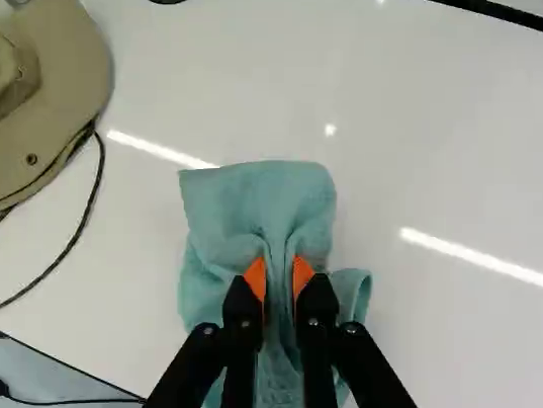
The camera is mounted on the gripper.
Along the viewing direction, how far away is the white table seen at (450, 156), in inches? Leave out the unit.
10.7
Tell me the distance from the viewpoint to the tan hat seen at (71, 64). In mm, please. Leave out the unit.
311
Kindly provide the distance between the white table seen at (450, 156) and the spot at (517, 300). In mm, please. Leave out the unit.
158
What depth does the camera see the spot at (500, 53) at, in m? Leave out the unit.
0.332
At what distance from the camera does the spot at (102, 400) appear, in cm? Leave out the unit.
79.6
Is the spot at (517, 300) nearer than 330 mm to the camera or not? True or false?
True
